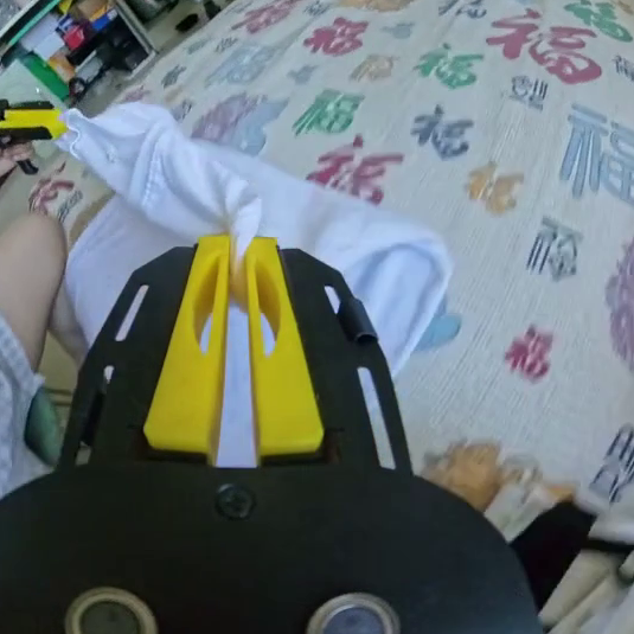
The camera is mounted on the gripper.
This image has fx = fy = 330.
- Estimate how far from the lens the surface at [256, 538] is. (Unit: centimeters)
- 4.7 centimeters
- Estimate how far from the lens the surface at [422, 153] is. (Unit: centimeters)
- 39.9 centimeters
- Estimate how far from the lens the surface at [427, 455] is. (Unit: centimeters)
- 31.2 centimeters
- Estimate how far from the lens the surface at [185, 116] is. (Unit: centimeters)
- 57.0 centimeters
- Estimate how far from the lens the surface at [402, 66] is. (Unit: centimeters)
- 45.2 centimeters
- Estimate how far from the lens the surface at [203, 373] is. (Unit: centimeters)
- 7.2 centimeters
